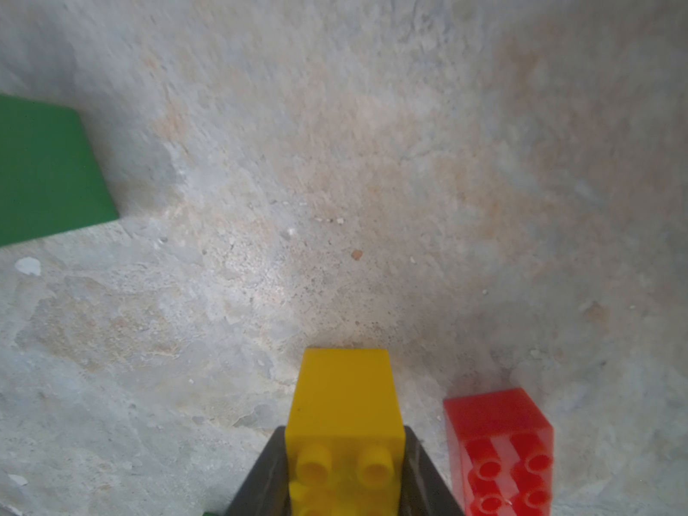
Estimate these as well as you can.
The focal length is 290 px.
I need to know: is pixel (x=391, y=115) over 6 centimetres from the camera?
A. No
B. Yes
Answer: B
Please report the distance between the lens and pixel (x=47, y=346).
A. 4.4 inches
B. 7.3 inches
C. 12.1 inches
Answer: A
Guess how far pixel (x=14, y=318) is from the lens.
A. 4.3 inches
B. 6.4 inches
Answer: A
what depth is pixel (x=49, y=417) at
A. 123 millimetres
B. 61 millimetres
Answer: A
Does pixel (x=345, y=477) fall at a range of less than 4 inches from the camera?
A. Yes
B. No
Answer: A
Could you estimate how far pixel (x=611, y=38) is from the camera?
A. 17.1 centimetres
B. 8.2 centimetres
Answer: B
